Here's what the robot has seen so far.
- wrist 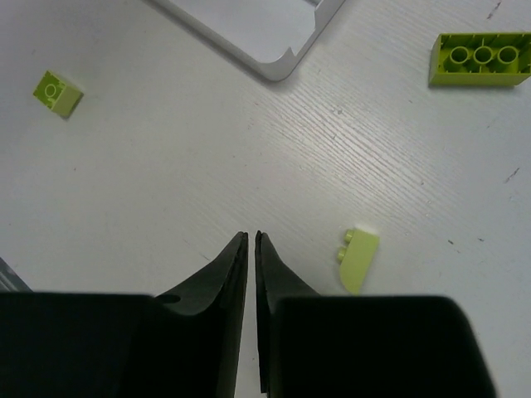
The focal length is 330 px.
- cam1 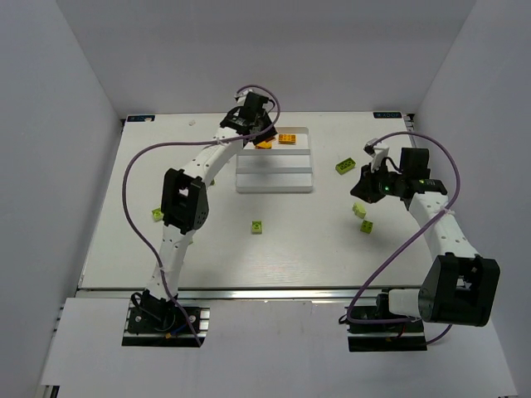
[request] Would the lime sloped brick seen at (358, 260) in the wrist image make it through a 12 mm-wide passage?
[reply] No.
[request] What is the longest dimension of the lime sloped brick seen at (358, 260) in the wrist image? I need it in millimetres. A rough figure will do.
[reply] ~43 mm.
